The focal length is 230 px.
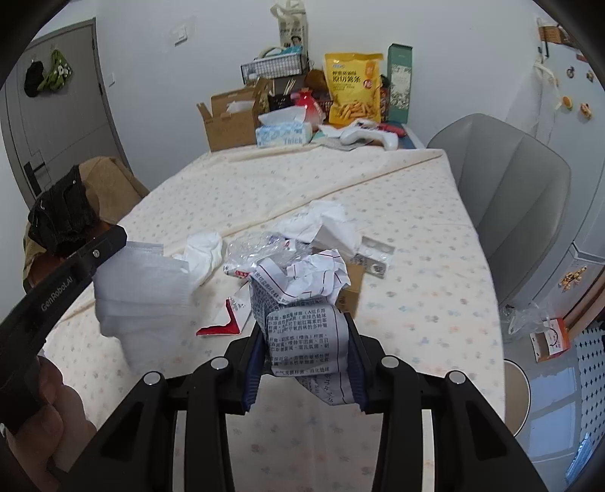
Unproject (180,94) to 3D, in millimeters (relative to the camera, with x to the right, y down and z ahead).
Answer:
(-668, -904, 904)

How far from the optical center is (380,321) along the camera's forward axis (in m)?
0.21

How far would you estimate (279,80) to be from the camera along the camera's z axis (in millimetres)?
721

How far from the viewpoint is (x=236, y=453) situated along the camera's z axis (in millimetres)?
135

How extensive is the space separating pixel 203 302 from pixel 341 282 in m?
0.19

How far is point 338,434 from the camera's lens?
5.70 inches

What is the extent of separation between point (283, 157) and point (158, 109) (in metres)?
1.14

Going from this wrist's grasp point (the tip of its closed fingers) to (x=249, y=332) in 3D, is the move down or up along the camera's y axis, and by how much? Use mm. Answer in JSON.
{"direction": "down", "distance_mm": 36}

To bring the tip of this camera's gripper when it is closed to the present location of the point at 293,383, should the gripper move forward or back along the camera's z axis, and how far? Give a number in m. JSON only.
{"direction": "forward", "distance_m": 0.050}

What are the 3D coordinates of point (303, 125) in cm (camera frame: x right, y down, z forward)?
(0.2, -34.6, 53.0)

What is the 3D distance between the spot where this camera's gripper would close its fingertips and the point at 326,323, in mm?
34

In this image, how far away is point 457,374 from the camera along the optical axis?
62 mm

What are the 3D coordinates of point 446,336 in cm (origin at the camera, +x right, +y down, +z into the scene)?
(14.3, 7.6, 19.0)

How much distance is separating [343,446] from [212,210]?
0.39 metres

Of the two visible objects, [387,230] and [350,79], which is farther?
[350,79]

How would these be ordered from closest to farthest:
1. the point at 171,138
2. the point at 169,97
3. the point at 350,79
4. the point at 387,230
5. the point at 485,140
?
the point at 387,230, the point at 485,140, the point at 350,79, the point at 169,97, the point at 171,138

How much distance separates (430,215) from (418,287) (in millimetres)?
153

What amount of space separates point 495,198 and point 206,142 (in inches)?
52.45

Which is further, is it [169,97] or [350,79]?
[169,97]

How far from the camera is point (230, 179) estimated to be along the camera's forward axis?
462mm

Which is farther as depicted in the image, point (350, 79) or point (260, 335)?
point (350, 79)

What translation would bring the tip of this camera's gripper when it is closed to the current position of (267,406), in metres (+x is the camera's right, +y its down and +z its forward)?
(-0.030, 0.087, 0.037)

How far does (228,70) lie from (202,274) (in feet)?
3.56

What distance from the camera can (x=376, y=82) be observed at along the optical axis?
0.60 meters

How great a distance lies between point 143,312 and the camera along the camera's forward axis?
151 millimetres

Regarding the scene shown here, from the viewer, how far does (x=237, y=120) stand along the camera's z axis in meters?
0.57

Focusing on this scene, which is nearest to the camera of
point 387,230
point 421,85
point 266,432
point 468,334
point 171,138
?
point 266,432
